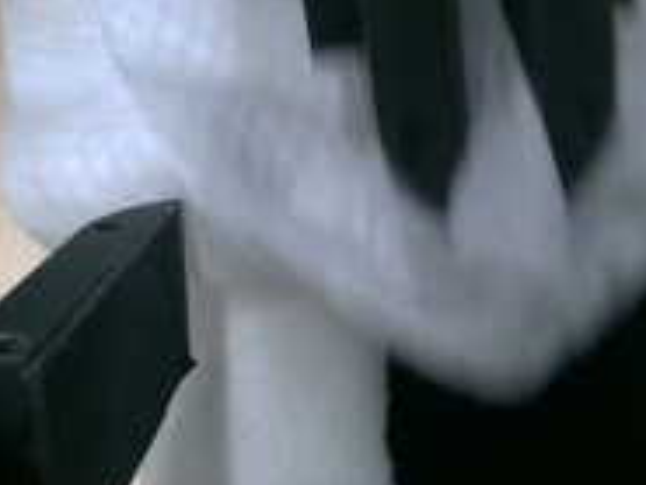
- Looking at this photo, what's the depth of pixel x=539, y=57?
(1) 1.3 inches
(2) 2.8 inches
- (2)
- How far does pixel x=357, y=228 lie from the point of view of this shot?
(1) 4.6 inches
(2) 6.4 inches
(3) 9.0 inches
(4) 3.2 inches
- (4)
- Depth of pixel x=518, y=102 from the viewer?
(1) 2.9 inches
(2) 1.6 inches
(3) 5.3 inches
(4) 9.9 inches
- (1)
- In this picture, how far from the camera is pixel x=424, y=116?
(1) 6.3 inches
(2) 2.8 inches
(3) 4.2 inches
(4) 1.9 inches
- (2)
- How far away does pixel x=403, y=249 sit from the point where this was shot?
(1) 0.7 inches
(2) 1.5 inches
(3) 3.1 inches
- (3)
